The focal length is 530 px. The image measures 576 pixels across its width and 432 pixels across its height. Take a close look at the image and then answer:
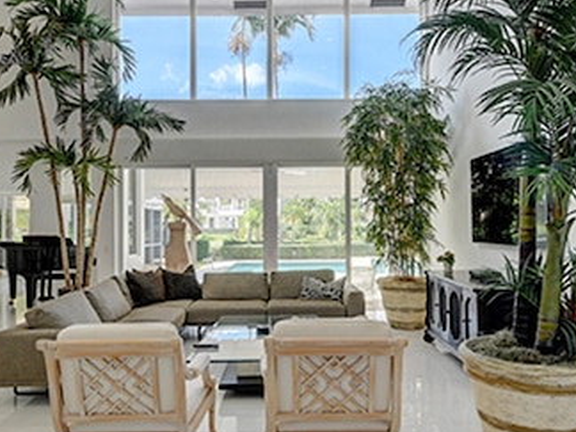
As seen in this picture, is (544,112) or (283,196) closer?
(544,112)

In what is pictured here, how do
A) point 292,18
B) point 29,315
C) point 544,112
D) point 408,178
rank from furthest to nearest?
1. point 292,18
2. point 408,178
3. point 29,315
4. point 544,112

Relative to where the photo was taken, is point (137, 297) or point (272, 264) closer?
point (137, 297)

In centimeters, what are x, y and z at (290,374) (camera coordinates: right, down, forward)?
(1, 77, 256)

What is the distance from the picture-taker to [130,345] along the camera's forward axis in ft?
8.08

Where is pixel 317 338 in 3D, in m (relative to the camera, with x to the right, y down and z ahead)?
(0.14, 0.59, 2.51)

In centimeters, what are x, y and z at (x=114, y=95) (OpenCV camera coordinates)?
(-214, -148, 653)

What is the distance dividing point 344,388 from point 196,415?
822mm

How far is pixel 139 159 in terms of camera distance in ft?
22.3

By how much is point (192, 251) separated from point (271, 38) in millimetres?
3420

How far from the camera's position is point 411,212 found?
6.56 metres

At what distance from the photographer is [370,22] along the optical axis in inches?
316

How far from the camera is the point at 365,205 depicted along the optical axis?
22.4 ft

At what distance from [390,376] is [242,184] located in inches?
228

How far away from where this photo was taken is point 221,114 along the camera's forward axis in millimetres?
7942

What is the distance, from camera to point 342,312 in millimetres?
5875

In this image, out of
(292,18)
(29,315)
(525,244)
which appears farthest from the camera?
(292,18)

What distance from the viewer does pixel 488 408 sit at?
2843mm

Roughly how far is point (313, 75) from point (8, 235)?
9165mm

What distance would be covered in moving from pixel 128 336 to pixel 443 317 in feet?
11.8

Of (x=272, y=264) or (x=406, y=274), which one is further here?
(x=272, y=264)

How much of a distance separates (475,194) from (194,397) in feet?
14.2

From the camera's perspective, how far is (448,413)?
147 inches
